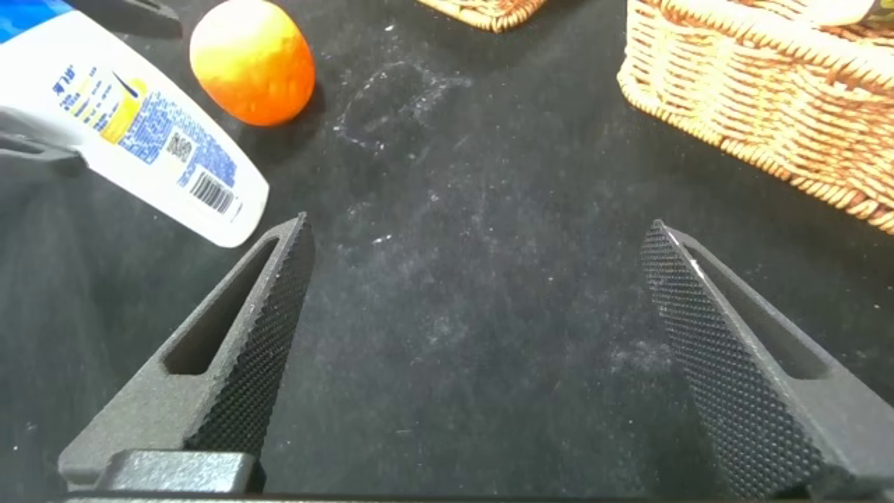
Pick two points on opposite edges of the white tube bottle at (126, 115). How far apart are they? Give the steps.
Physical size: about 5.9 cm
Edges: (95, 171), (154, 68)
Size in pixels = sqrt((154 - 95)^2 + (171 - 68)^2) = 119 px
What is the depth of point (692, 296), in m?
0.100
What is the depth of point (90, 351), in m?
0.285
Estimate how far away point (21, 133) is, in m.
0.186
